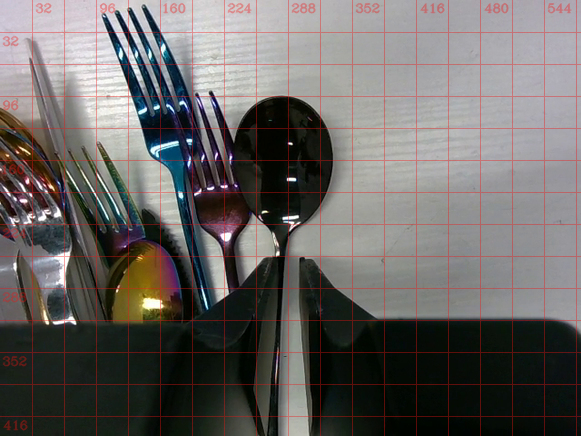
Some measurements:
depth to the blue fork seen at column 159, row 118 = 6 inches
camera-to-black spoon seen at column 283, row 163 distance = 6 inches
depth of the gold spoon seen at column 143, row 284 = 6 inches
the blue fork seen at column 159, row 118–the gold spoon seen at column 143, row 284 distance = 3 inches
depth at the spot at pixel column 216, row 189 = 6 inches
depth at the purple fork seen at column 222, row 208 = 6 inches
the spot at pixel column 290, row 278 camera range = 6 inches
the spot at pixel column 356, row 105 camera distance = 6 inches
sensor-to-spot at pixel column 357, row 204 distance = 6 inches
